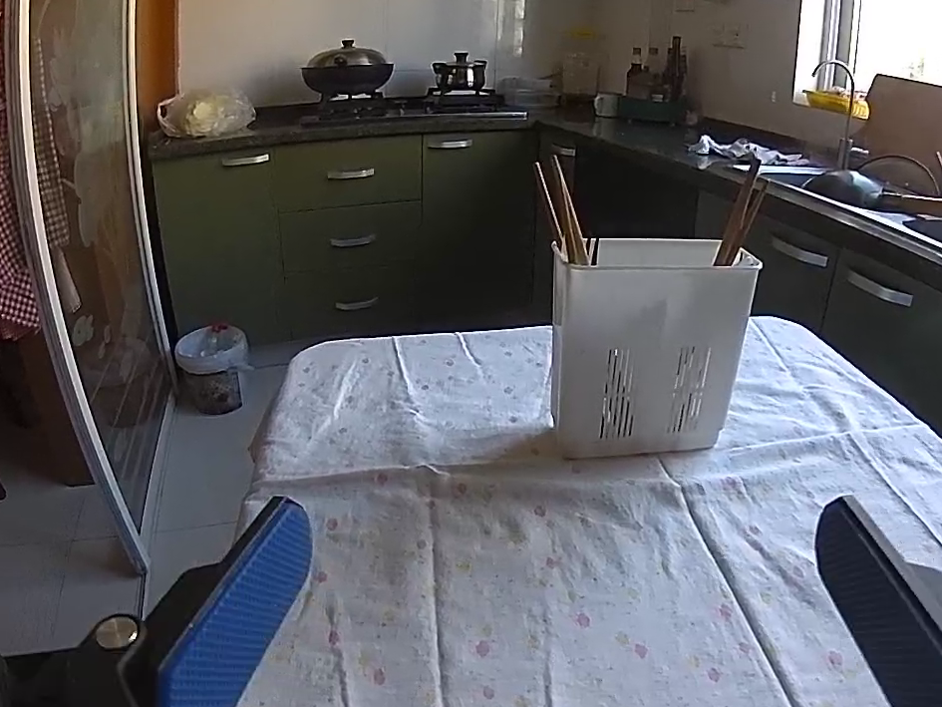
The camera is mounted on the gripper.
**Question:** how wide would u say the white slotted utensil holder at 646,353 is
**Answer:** approx. 142 mm

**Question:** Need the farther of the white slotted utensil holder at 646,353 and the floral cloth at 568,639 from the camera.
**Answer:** the white slotted utensil holder

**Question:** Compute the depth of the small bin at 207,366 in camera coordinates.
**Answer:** approx. 1627 mm

